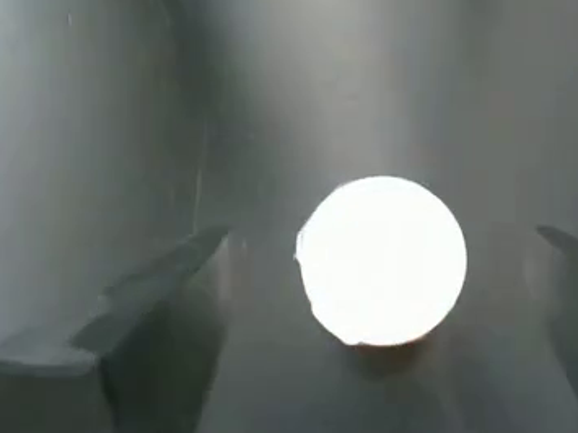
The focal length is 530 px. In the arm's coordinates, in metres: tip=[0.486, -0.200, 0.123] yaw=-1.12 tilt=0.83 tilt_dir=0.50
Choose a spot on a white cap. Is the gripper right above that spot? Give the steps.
White cap: pixel (381, 258)
Spot straight below the gripper: (381, 291)
Offset right in the picture ≈ 0.000 m
Offset up in the picture ≈ 0.010 m
Picture right, in the arm's axes = (cos(yaw), sin(yaw)) = (cos(-1.12), sin(-1.12)) = (0.436, -0.900)
Picture up, in the arm's axes = (-sin(yaw), cos(yaw)) = (0.900, 0.436)
Move = offset right × picture right + offset up × picture up = 0.000 × (0.436, -0.900) + 0.010 × (0.900, 0.436) = (0.009, 0.004) m
New position = tip + move = (0.486, -0.200) + (0.009, 0.004) = (0.495, -0.196) m
Distance to move = √(0.009² + 0.004²) = 0.010 m
Lined up (within 0.02 m)? 0.010 < 0.02, so yes
